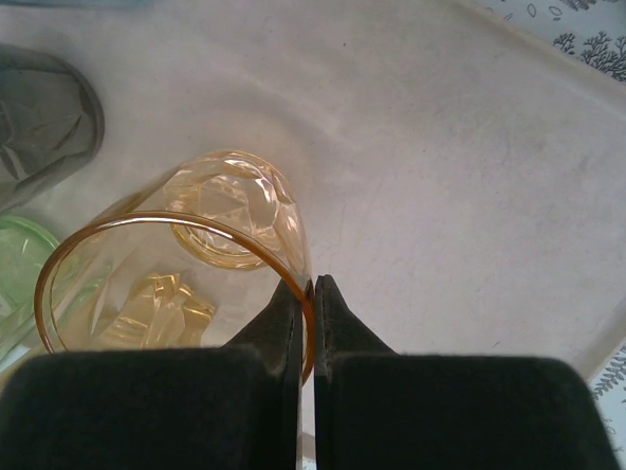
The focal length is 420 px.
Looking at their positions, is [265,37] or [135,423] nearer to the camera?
[135,423]

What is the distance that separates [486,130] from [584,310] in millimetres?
121

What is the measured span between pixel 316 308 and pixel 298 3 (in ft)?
0.472

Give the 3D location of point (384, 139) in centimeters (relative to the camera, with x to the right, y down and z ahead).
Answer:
(3.5, -4.7, 20.4)

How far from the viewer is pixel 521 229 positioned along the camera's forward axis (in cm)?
21.7

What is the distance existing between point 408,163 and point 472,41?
0.061 m

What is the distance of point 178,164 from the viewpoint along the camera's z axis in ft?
0.705

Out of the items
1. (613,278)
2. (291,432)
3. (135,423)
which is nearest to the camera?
(135,423)

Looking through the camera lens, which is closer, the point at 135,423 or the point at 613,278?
the point at 135,423

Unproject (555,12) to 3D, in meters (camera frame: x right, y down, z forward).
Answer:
(0.109, -0.100, 0.181)

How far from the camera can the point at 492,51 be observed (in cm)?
18.6

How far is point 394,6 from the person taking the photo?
7.14 inches

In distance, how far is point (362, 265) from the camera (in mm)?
230

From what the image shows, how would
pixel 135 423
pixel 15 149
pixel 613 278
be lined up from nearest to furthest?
pixel 135 423 → pixel 15 149 → pixel 613 278

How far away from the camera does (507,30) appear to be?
181 mm

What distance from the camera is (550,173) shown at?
20.5 cm

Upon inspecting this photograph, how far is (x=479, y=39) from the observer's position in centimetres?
18.4

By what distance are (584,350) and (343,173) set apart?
0.178 meters

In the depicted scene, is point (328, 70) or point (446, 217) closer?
point (328, 70)

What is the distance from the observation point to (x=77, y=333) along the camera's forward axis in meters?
0.135

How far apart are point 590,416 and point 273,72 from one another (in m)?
0.191

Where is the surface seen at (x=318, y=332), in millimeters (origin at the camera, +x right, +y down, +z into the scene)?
(1, 21, 91)

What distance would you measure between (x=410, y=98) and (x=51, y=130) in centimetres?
15.6
